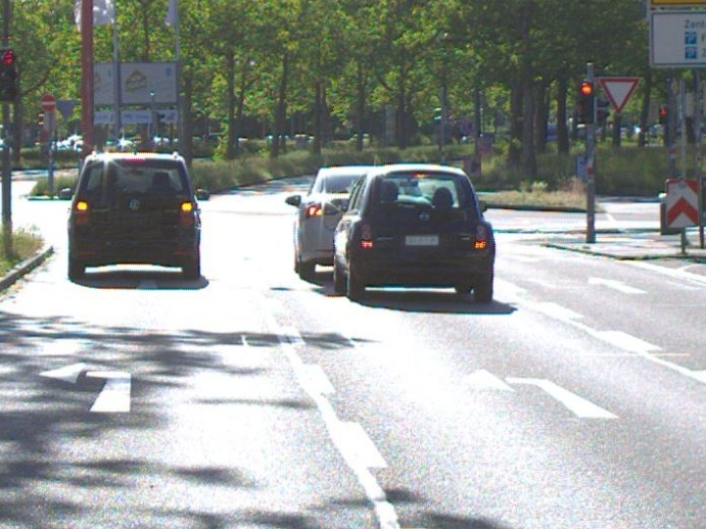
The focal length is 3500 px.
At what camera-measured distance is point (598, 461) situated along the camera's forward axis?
18.5 meters

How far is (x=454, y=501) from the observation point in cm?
1605

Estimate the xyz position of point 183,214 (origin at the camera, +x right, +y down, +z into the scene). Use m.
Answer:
(-2.18, -0.63, 44.83)

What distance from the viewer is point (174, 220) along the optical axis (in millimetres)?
44772

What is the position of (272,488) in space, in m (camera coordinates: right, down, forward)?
(-0.38, 1.05, 16.56)

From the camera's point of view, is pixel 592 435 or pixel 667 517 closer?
pixel 667 517

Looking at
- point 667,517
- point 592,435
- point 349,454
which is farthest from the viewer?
point 592,435

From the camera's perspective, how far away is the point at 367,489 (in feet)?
54.8

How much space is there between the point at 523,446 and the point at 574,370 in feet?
22.9

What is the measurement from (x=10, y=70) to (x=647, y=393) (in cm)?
2851

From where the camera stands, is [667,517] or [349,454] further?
[349,454]

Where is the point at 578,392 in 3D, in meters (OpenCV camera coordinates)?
(1.52, 0.86, 23.76)

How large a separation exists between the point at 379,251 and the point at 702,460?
828 inches

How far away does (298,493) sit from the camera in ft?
53.8

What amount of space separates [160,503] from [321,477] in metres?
1.67

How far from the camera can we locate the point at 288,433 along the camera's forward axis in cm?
1966

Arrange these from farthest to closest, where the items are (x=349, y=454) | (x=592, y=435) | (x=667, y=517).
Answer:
1. (x=592, y=435)
2. (x=349, y=454)
3. (x=667, y=517)

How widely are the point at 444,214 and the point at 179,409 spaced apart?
17.4m

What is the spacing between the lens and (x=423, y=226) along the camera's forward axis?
1532 inches

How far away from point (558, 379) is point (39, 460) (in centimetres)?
791

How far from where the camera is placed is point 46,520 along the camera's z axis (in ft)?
48.8

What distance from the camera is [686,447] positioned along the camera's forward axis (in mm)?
19298
